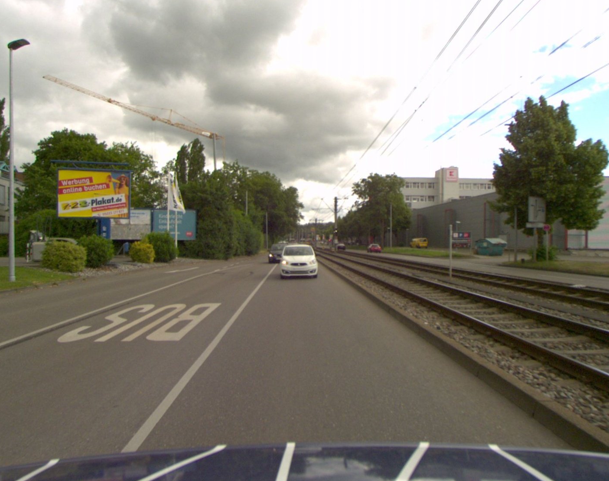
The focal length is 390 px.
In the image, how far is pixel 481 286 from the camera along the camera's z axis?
13.6m

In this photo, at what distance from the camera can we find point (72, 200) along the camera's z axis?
68.6ft

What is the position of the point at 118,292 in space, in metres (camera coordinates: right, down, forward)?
(-6.50, 1.81, 13.43)

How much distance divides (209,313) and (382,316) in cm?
411

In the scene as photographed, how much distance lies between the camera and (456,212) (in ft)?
253

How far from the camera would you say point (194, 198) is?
35031 mm

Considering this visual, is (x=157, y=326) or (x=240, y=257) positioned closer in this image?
(x=157, y=326)

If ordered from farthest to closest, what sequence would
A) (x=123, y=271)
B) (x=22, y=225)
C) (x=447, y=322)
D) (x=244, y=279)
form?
1. (x=22, y=225)
2. (x=123, y=271)
3. (x=244, y=279)
4. (x=447, y=322)

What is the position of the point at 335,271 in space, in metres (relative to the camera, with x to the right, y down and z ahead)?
(1.47, 1.54, 19.50)

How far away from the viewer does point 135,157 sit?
56.3 m

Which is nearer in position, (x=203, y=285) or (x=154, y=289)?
(x=154, y=289)

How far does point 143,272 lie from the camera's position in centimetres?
2141

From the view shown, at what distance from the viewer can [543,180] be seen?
27034 mm

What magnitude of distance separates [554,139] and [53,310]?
28.7m

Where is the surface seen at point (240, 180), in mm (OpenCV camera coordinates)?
(-8898, -8100, 53438)

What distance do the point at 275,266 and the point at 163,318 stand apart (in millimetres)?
18799

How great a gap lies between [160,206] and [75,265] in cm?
1957

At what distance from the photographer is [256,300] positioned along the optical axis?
37.5ft

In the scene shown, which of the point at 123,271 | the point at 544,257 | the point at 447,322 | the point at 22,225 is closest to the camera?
the point at 447,322

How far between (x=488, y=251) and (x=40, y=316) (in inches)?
1852

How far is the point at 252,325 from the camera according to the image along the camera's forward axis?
8060 mm

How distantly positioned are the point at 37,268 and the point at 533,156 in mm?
29063

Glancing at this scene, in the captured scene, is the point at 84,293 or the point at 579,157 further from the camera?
the point at 579,157
